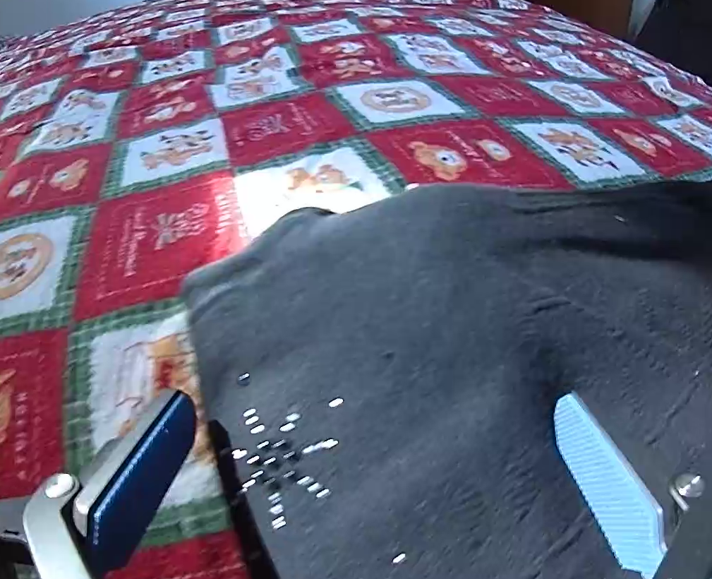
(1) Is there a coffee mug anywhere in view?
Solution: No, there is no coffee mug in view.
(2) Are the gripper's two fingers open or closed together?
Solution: The gripper's fingers are open, with a wide gap between them.
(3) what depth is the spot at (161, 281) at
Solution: Approx. 176 mm.
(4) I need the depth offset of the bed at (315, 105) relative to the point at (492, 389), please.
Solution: Approx. 193 mm.
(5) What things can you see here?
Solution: Grey garment or cloth, patterned bedspread, gripper fingers
